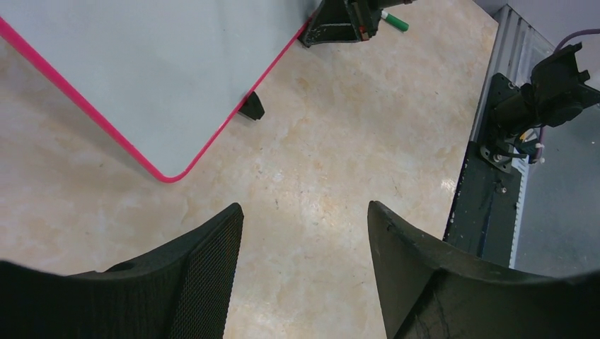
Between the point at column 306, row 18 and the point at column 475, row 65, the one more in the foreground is the point at column 306, row 18.
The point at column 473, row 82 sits 548 mm from the camera.
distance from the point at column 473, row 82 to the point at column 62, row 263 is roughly 635 mm
